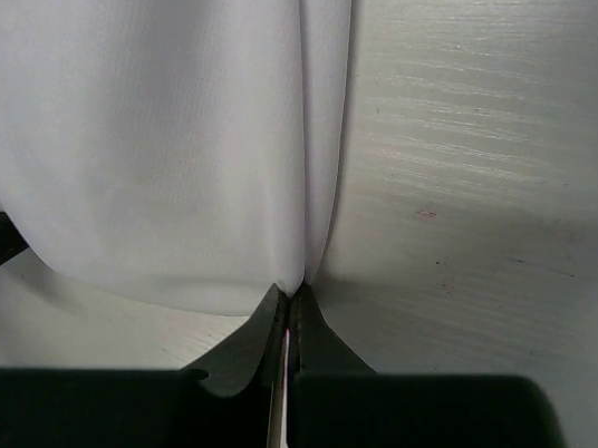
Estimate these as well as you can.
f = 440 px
Relative to the camera, the point at (348, 147) sits at a depth of 0.117 metres.
The estimated depth of the point at (542, 368) from the camera is 0.112 metres.
The point at (532, 46) lies at roughly 0.087 metres from the camera.
From the viewpoint of this photo, the point at (42, 348) is 0.312 metres away.
The z-distance from the camera to the point at (499, 350) is 0.117 metres.
The distance separating the point at (42, 348) and the point at (542, 368) is roughly 0.324 metres.
In terms of distance to the camera, between the point at (596, 69) and the point at (311, 159) the larger belongs to the point at (311, 159).
A string stretched from the point at (311, 159) to the point at (596, 69) would measure 0.065 metres.
